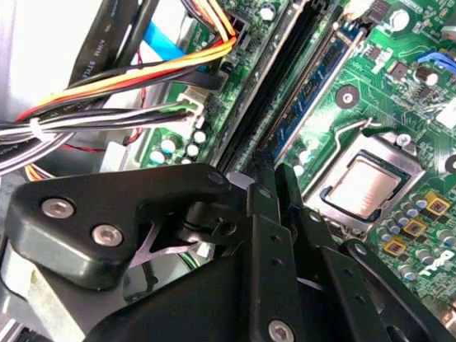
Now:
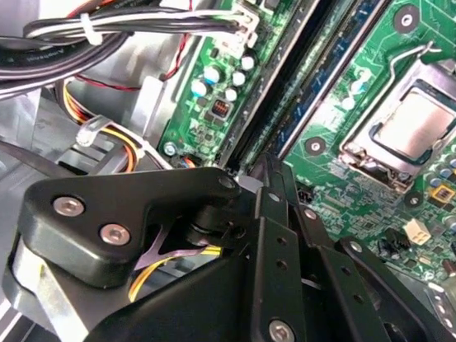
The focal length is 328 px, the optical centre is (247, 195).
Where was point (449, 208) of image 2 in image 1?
[404, 258]
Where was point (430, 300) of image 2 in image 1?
hidden
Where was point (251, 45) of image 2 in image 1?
[199, 125]
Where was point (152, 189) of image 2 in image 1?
on the gripper
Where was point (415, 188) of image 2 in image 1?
[369, 240]
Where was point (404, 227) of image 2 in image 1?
hidden
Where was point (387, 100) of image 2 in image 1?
[335, 167]
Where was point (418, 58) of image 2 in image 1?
[360, 131]
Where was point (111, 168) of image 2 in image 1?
hidden
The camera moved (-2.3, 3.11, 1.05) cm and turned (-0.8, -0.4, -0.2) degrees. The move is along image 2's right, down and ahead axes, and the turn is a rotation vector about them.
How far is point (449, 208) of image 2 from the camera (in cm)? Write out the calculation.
Same point in image 1: (404, 258)
Lens distortion: small
With the camera's turn undone = (404, 258) rotated by (0.8, 0.4, 0.2) degrees = (406, 254)
Parallax in y = 254 - 208 = 46 px
Pixels from centre = 254 - 195 = 59 px
Depth = (focal length · move down - pixels from centre · move ahead) / parallax = (328 · 3.11 - 59 · 1.05) / 46 = (1020.08 - 61.95) / 46 = 958.13 / 46 = 20.8 cm
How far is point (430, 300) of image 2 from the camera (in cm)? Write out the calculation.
Same point in image 1: hidden, so can't triangulate
Depth ≈ 24.2 cm
